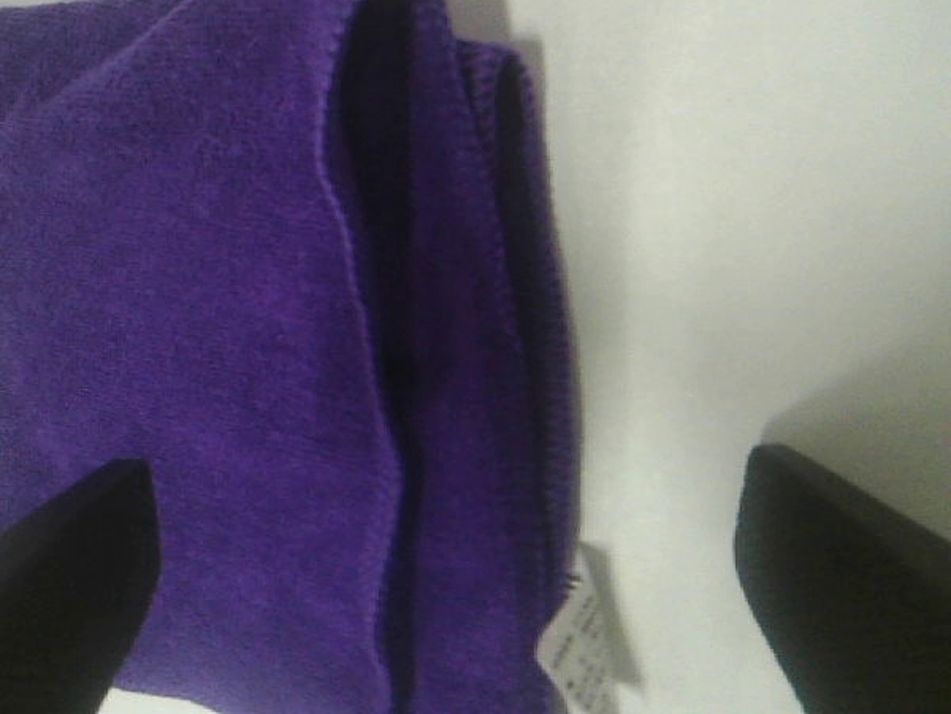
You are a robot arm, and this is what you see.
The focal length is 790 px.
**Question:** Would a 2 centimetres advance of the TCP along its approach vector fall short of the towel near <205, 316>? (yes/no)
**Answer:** yes

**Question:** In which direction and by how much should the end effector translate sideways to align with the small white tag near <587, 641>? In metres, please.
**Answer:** 0.025 metres to the right

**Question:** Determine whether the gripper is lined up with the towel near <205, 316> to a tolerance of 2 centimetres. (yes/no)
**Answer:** no

